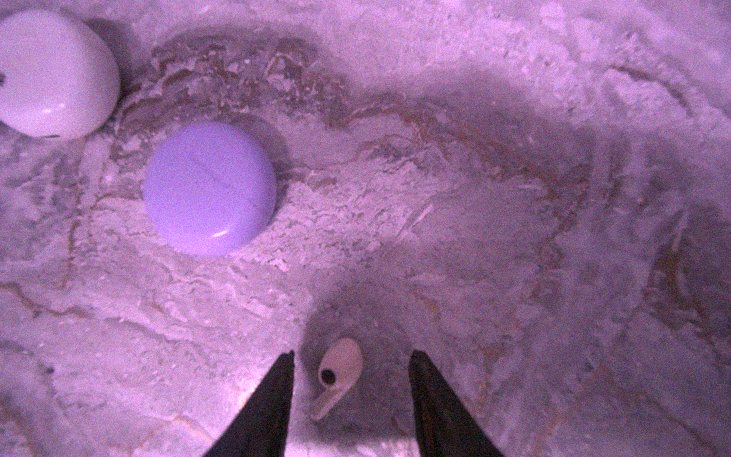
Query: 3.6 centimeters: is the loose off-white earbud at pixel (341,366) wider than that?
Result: No
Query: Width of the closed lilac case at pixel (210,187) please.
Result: The closed lilac case at pixel (210,187): about 4.8 centimeters.
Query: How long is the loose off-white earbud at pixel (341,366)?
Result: Looks like 3.2 centimeters.
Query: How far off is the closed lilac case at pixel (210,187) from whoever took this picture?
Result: Around 9.4 centimeters.
